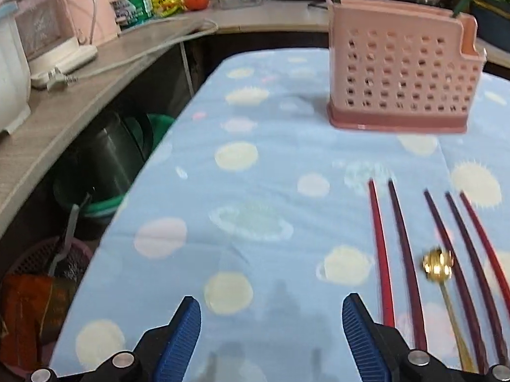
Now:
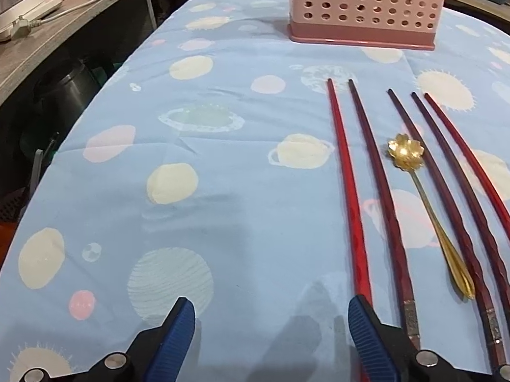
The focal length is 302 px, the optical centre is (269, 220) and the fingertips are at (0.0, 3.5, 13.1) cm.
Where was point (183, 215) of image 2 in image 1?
[241, 326]
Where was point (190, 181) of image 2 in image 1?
[246, 292]
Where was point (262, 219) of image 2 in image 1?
[313, 336]
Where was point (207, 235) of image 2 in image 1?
[264, 348]
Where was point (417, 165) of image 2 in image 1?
[447, 276]
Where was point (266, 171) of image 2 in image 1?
[314, 287]
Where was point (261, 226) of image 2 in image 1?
[312, 343]
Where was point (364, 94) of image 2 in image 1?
[402, 197]
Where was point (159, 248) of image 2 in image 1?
[220, 355]
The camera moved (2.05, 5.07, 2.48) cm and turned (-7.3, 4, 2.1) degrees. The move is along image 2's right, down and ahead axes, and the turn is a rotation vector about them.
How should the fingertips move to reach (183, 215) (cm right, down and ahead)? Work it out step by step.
In image 1: (241, 326)
Lens distortion: too large to triangulate
Depth ~ 17.7 cm
Right of the camera ~ -5.2 cm
Down from the camera ~ -0.3 cm
Offset = (right, down, depth) - fingertips = (-5.2, -0.3, 17.7) - (0.0, 3.5, 13.1) = (-5.2, -3.8, 4.6) cm
Between the fingers? no
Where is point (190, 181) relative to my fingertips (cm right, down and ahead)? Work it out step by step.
In image 1: (246, 292)
Lens distortion: small
Without the rotation = (246, 292) rotated by (7.3, -4, -2.1) degrees = (227, 254)
Parallax in y = 254 - 181 = 73 px
Pixels from centre = 254 - 220 = 34 px
Depth = (focal length * move down - pixels from centre * move ahead) / parallax = (302 * 5.07 - 34 * 2.48) / 73 = (1531.14 - 84.32) / 73 = 1446.82 / 73 = 19.8 cm
Right of the camera ~ -5.4 cm
Down from the camera ~ -2.7 cm
Offset = (right, down, depth) - fingertips = (-5.4, -2.7, 19.8) - (0.0, 3.5, 13.1) = (-5.4, -6.2, 6.7) cm
Between the fingers? no
